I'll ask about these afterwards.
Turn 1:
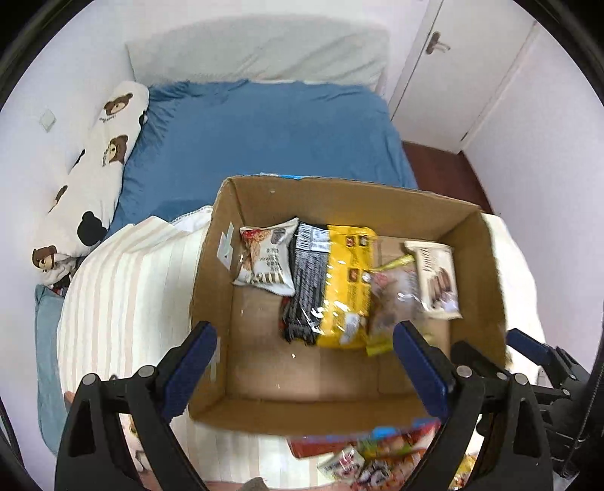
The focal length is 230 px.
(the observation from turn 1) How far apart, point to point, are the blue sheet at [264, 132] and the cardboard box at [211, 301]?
Around 1.048 m
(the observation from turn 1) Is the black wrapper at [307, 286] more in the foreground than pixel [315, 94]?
Yes
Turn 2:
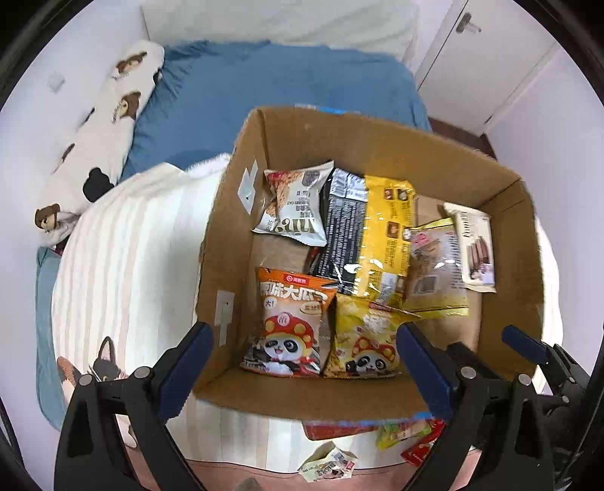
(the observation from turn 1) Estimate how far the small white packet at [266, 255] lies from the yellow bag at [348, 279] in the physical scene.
Around 0.103 m
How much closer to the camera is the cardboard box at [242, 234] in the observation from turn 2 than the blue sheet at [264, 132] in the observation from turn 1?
0.815 m
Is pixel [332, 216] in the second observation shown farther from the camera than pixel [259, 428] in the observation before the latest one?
Yes
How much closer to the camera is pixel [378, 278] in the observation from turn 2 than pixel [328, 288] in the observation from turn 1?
0.048 m
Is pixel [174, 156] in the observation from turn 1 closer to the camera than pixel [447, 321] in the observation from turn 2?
No
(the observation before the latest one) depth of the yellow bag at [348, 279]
Around 0.276 m
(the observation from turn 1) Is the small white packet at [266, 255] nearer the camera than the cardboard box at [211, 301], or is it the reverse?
The cardboard box
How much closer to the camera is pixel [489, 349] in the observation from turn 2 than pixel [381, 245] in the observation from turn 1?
0.122 m
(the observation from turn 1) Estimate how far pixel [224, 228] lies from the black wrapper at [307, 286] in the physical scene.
Around 0.118 m
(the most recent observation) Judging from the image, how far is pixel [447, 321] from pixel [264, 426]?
Around 0.246 m
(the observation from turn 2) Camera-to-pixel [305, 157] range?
Around 0.247 m
